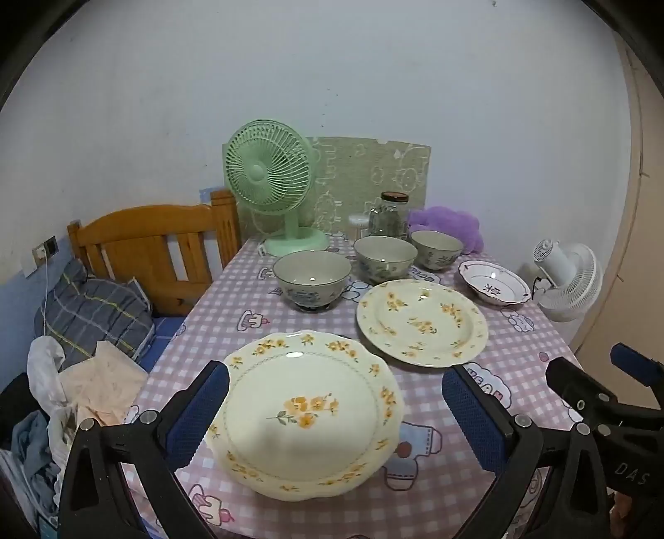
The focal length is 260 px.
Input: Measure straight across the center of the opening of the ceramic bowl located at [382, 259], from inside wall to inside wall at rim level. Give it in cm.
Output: 11.4
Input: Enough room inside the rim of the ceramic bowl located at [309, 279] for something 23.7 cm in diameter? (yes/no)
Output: No
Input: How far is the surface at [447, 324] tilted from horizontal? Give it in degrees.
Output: 11
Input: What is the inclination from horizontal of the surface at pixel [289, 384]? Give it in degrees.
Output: 8
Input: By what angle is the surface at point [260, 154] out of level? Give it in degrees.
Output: 90
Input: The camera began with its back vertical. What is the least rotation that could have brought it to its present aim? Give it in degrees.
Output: 28
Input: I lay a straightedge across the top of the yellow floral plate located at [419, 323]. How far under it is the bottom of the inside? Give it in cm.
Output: 2.7
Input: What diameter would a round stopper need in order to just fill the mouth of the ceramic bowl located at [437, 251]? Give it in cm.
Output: 11.2
